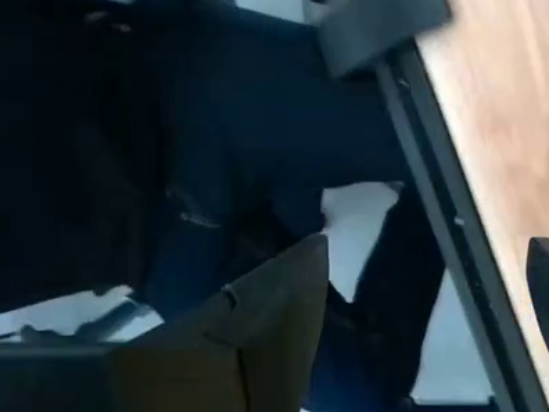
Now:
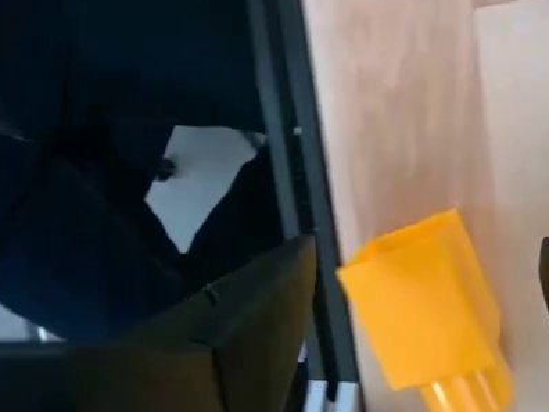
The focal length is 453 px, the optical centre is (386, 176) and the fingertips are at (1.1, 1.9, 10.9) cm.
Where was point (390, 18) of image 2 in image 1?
[527, 117]
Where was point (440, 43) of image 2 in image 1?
out of view
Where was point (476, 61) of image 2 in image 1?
out of view
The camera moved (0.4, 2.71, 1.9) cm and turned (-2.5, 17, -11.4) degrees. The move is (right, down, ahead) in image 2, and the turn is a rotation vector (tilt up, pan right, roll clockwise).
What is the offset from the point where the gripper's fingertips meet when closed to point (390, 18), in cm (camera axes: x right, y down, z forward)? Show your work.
Match in image 1: (527, 117)
Lens distortion: small
Corrected for the turn = (527, 117) rotated by (2.5, -17, 11.4) degrees = (400, 115)
Disparity in y = 115 − 18 = 97 px
Pixels from centre = 115 − 176 = -61 px
Depth = (focal length × move down − pixels from centre × move ahead) / disparity = (453 × 2.71 − (-61) × 1.9) / 97 = (1227.63 − (-115.9)) / 97 = 1343.53 / 97 = 13.9 cm
Right of the camera = (x − centre x) × depth / focal length = (390 − 386) × 13.9 / 453 = 0.1 cm
Down from the camera = (y − centre y) × depth / focal length = (18 − 176) × 13.9 / 453 = -4.8 cm
Offset = (right, down, depth) − fingertips = (0.1, -4.8, 13.9) − (1.1, 1.9, 10.9) = (-1.0, -6.7, 3.0) cm
Between the fingers? no
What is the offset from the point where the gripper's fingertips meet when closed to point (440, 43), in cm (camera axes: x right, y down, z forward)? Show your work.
Match in image 1: out of view, so can't triangulate
Estimated depth ≈ 13.8 cm
Right of the camera = (x − centre x) × depth / focal length = (440 − 386) × 13.8 / 453 = 1.6 cm
Down from the camera = (y − centre y) × depth / focal length = (43 − 176) × 13.8 / 453 = -4.1 cm
Offset = (right, down, depth) − fingertips = (1.6, -4.1, 13.8) − (1.1, 1.9, 10.9) = (0.5, -6.0, 2.9) cm
Between the fingers? no
